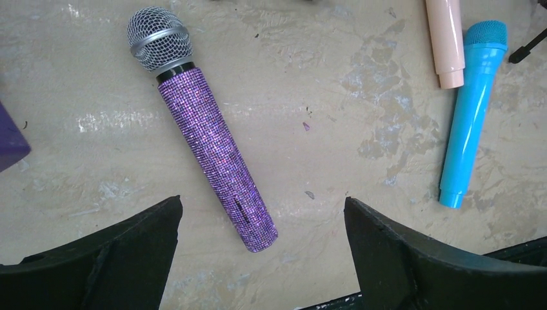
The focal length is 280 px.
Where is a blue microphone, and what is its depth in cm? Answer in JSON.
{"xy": [485, 41], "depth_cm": 32.5}
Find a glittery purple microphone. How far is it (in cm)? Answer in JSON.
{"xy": [158, 38], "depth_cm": 21.5}
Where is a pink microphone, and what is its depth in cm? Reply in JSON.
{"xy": [451, 31], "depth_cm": 32.2}
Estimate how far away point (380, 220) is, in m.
0.11
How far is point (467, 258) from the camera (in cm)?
7.1
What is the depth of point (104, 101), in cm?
25.1
